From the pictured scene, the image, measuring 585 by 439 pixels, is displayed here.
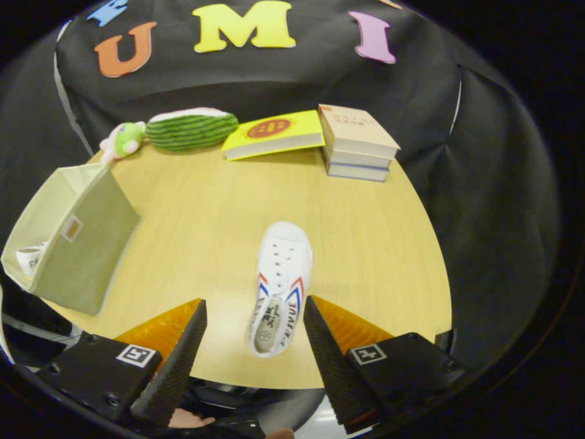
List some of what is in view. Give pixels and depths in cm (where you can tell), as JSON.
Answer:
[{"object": "pale wooden desk", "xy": [209, 217], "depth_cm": 38.4}, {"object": "open beige fabric storage box", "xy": [83, 245], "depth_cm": 20.3}, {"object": "white shoe", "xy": [280, 288]}, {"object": "yellow book", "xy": [273, 135], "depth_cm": 48.6}]

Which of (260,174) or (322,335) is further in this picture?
(260,174)

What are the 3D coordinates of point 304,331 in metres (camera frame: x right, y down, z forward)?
(0.026, 0.182, 0.256)

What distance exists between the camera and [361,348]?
0.07m

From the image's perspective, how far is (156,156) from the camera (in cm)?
54.4

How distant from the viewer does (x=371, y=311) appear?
28.3cm

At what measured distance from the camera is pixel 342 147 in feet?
1.46

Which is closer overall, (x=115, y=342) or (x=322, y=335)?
(x=115, y=342)

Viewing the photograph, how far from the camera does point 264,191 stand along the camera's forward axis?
17.66 inches

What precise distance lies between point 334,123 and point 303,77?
310mm

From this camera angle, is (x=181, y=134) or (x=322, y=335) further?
(x=181, y=134)

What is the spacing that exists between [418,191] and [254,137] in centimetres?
92.2

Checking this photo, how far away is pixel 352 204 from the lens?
1.461 feet

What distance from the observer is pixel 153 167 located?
498 mm

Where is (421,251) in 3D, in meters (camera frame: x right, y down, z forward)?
(0.279, 0.075, 0.373)

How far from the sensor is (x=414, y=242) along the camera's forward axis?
0.39 m

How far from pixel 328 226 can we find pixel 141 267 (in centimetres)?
36.0

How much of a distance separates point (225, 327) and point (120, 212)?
317 mm
